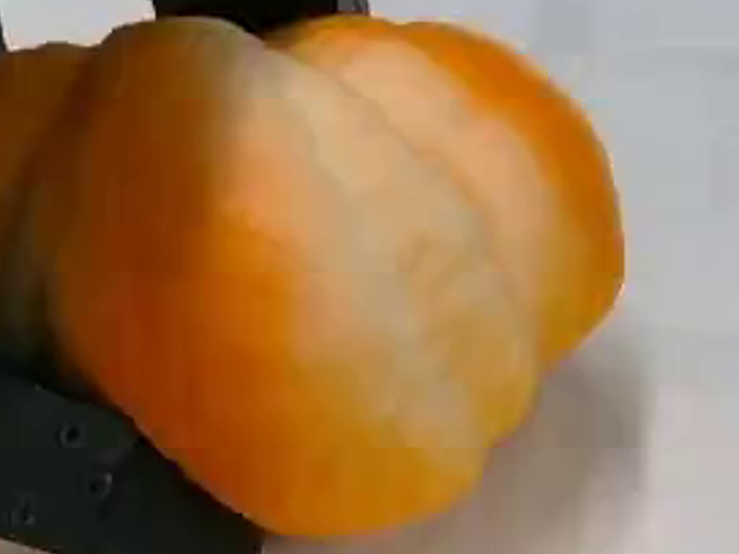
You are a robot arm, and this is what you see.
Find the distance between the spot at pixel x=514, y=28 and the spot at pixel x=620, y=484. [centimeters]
14 centimeters

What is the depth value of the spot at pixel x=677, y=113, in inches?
9 inches

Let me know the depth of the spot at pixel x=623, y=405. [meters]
0.16 meters

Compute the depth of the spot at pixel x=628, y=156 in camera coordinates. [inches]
8 inches

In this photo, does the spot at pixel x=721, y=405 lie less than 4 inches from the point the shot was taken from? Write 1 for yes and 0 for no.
0

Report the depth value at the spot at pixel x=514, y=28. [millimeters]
257 millimeters

